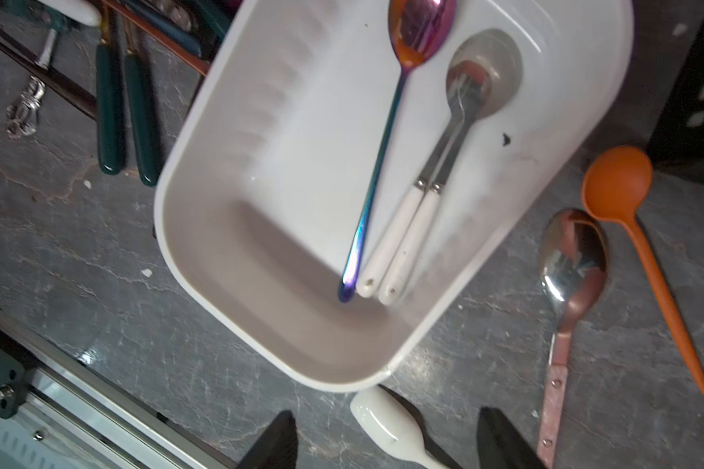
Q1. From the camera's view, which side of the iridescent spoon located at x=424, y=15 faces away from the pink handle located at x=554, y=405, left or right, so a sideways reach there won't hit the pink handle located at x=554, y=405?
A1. left

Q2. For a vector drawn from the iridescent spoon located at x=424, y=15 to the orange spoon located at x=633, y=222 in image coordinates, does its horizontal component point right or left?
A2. right

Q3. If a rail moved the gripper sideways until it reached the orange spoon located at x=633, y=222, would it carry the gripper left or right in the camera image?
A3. right

